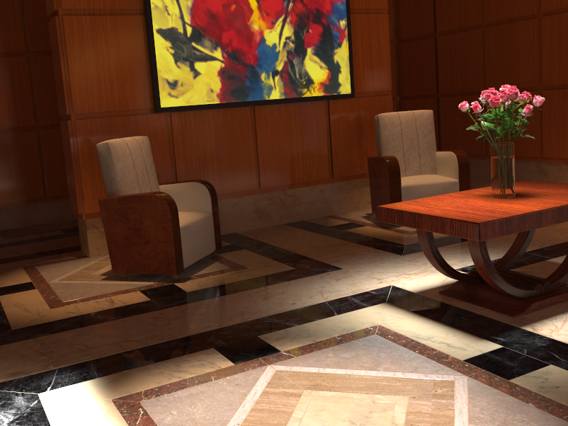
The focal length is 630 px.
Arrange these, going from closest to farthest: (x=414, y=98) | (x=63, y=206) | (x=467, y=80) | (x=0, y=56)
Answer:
(x=0, y=56), (x=63, y=206), (x=467, y=80), (x=414, y=98)

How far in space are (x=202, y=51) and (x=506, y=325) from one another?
3376mm

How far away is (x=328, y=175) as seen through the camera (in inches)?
239

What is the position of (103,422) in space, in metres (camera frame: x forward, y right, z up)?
(2.34, -0.68, -0.78)

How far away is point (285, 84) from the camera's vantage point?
5.67 metres

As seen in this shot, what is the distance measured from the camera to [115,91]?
497 centimetres

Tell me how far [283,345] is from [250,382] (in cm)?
40

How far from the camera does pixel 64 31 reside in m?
4.72

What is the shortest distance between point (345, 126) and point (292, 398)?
4.04 meters

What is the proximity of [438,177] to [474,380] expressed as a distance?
329cm

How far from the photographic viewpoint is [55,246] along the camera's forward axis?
563 cm

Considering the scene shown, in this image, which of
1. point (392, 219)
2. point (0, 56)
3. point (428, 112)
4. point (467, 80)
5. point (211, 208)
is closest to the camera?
point (392, 219)

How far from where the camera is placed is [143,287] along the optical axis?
4.10 meters

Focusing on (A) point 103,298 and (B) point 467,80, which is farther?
(B) point 467,80

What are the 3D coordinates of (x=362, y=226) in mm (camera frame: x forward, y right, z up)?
(5558, 692, -120)

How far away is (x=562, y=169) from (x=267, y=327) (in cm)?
513

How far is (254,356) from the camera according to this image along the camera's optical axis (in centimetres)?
287

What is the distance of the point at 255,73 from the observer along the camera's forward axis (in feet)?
18.1

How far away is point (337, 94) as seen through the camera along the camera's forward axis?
19.5 ft

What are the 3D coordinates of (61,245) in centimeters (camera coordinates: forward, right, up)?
(567, -203, -30)

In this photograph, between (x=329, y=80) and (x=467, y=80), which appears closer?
(x=329, y=80)

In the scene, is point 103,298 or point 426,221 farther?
point 103,298

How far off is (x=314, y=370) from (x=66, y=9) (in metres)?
3.53
